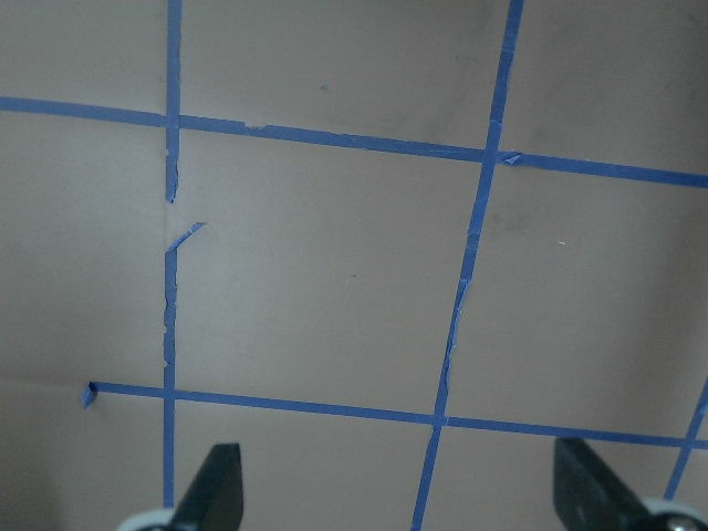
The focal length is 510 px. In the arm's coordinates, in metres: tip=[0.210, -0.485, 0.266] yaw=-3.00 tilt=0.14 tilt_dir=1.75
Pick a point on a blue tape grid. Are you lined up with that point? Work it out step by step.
Blue tape grid: pixel (173, 122)
Spot straight below the gripper: (371, 260)
Gap right in the image: about -0.147 m
Gap up in the image: about 0.113 m
Image right, in the arm's axes = (cos(yaw), sin(yaw)) = (cos(-3.00), sin(-3.00)) = (-0.990, -0.141)
Image up, in the arm's axes = (-sin(yaw), cos(yaw)) = (0.141, -0.990)
Move = gap right * image right + gap up * image up = -0.147 * (-0.990, -0.141) + 0.113 * (0.141, -0.990) = (0.161, -0.091) m
New position = tip + move = (0.210, -0.485) + (0.161, -0.091) = (0.371, -0.576) m
Length of the move = sqrt(0.161^2 + (-0.091)^2) = 0.185 m
Lined up (within 0.02 m)? 0.185 >= 0.02, so no
